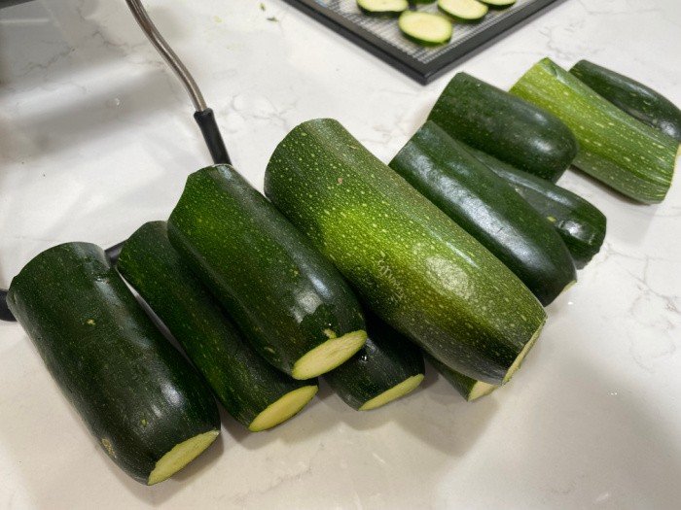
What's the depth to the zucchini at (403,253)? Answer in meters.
~0.54 meters

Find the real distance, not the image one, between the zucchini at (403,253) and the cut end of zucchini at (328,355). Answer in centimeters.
~8 centimeters

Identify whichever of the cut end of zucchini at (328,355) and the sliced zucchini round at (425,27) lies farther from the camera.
the sliced zucchini round

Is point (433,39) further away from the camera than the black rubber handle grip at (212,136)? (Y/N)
Y

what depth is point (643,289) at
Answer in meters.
~0.68 meters

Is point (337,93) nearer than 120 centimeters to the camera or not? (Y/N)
Y

